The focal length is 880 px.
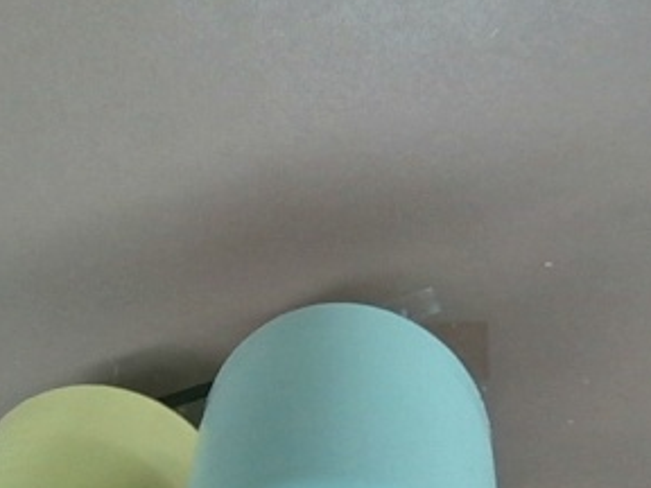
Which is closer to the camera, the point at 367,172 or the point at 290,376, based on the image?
the point at 290,376

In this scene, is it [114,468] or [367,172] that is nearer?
[114,468]

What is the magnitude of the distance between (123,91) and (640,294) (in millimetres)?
202

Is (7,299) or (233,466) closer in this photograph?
(233,466)

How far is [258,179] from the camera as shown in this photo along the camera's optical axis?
319 millimetres

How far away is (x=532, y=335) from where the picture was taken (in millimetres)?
326

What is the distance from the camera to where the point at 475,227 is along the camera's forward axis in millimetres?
320

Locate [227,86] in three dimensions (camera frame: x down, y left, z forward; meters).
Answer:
(-0.054, 0.034, 0.314)

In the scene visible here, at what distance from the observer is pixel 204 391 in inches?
12.95

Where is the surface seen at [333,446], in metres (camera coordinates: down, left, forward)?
(0.035, -0.001, 0.150)

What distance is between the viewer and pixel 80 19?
0.312 meters

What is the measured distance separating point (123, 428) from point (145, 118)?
4.93 inches

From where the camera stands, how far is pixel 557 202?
0.317 meters

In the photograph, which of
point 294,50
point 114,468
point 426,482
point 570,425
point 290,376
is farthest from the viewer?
point 570,425

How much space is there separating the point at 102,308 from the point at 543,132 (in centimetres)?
17.3

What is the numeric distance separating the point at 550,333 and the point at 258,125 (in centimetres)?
13.2

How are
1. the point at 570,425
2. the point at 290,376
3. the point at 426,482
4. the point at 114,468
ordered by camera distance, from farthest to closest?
the point at 570,425 → the point at 114,468 → the point at 290,376 → the point at 426,482

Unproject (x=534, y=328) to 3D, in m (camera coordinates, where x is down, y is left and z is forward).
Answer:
(0.032, -0.079, 0.326)

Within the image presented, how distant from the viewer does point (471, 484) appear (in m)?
0.156

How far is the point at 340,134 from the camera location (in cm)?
31.6

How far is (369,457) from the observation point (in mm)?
146

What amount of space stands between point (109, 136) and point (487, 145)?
133 millimetres

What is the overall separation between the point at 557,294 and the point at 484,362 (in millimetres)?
37
